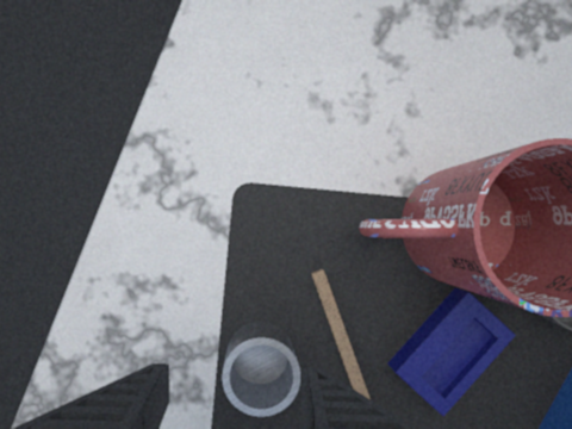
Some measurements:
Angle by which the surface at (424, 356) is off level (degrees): 0°
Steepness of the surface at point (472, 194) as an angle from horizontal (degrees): 90°
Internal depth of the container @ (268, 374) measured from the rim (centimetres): 4.4 centimeters
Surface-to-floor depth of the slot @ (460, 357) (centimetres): 0.8 centimeters
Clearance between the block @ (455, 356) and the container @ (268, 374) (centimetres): 6.7 centimeters
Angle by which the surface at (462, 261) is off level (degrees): 89°
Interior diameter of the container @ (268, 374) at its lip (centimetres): 3.9 centimeters
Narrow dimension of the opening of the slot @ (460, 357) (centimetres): 2.2 centimeters
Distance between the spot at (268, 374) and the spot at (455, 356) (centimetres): 13.0 centimeters
